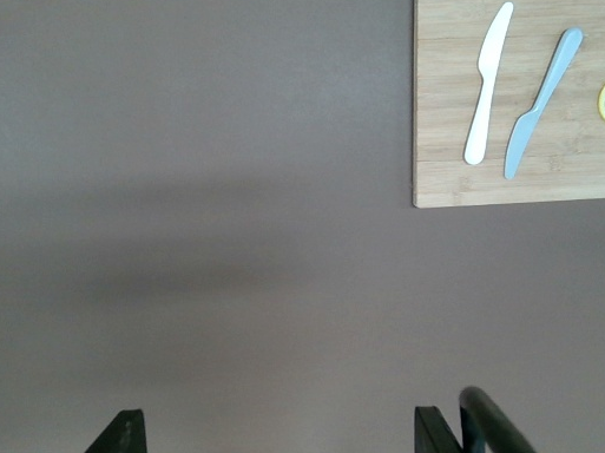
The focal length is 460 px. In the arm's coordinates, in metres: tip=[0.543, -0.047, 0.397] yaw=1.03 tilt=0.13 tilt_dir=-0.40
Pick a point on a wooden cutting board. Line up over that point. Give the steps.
Wooden cutting board: pixel (436, 164)
Where the gripper would land: (290, 217)
Offset right in the image ≈ 0.171 m
Offset up in the image ≈ 0.061 m
Image right, in the arm's axes = (cos(yaw), sin(yaw)) = (cos(1.03), sin(1.03)) = (0.515, 0.857)
Image up, in the arm's axes = (-sin(yaw), cos(yaw)) = (-0.857, 0.515)
Move = offset right · image right + offset up · image up = 0.171 · (0.515, 0.857) + 0.061 · (-0.857, 0.515) = (0.036, 0.178) m
New position = tip + move = (0.543, -0.047) + (0.036, 0.178) = (0.579, 0.131) m
Length of the move = √(0.036² + 0.178²) = 0.182 m
Lined up before moving (within 0.02 m)? 0.182 ≥ 0.02, so no
